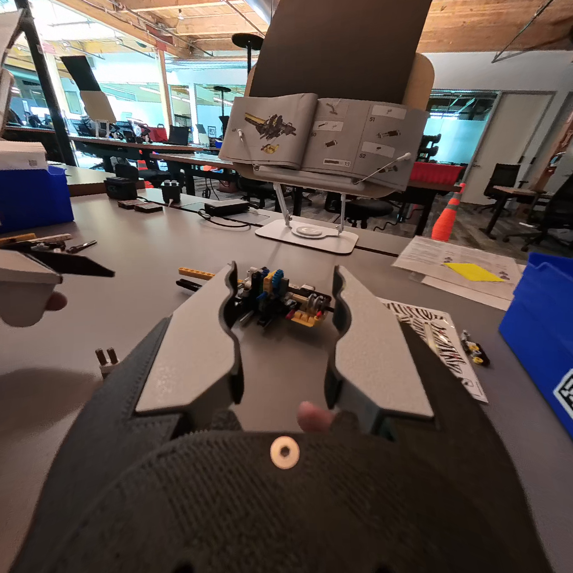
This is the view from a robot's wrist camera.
**The model seen at x=279, y=294 or pixel x=10, y=544: which one is farther away from the camera?**
the model seen at x=279, y=294

**Quick one: the yellow note seen at x=471, y=271 or pixel x=563, y=522, which is farther out from the camera?**
the yellow note seen at x=471, y=271

**How far back from the lens is the stand seen at x=307, y=235?**
55.4 cm

**Which is the more faraway one, the open instruction booklet seen at x=319, y=136 or pixel x=569, y=455?**
the open instruction booklet seen at x=319, y=136

